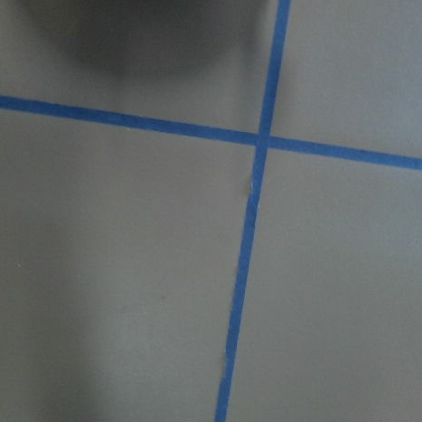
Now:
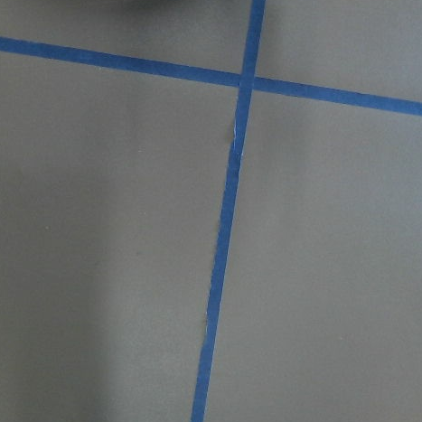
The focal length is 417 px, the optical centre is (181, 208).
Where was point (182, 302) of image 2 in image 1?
[202, 341]
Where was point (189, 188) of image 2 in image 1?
[210, 238]
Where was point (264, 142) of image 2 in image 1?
[278, 195]
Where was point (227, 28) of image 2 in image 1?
[245, 92]
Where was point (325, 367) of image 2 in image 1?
[330, 395]
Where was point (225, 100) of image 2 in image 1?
[243, 157]
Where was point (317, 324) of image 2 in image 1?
[324, 358]
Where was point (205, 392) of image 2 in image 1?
[223, 421]
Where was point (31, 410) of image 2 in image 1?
out of view
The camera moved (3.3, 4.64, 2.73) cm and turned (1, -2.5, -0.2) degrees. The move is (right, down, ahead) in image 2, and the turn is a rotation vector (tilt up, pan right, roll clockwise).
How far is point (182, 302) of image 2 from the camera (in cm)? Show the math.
Match in image 1: (202, 341)
Lens distortion: small
Corrected for the turn = (202, 341) rotated by (-1, 2.5, 0.2) degrees = (220, 350)
Parallax in y = 350 − 302 = 48 px
Pixels from centre = 350 − 208 = 142 px
Depth = (focal length × move down − pixels from centre × move ahead) / parallax = (417 × 4.64 − 142 × 2.73) / 48 = (1934.88 − 387.66) / 48 = 1547.22 / 48 = 32.2 cm
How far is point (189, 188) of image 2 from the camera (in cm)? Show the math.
Match in image 1: (210, 238)
Lens distortion: small
Corrected for the turn = (210, 238) rotated by (-1, 2.5, 0.2) degrees = (228, 246)
Parallax in y = 246 − 188 = 58 px
Pixels from centre = 246 − 208 = 38 px
Depth = (focal length × move down − pixels from centre × move ahead) / parallax = (417 × 4.64 − 38 × 2.73) / 58 = (1934.88 − 103.74) / 58 = 1831.14 / 58 = 31.6 cm
